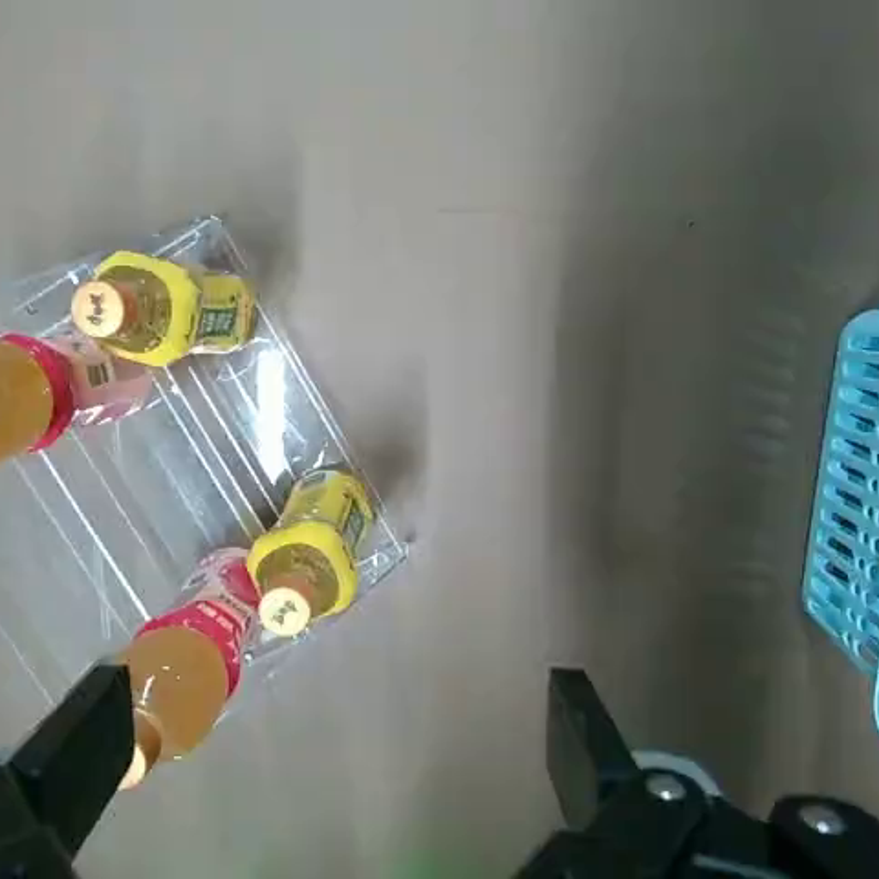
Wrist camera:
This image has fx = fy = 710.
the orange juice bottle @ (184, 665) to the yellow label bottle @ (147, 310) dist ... 19.3 cm
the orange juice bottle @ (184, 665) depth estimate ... 38.1 cm
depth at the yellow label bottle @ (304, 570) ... 41.4 cm
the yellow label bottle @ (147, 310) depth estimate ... 38.6 cm
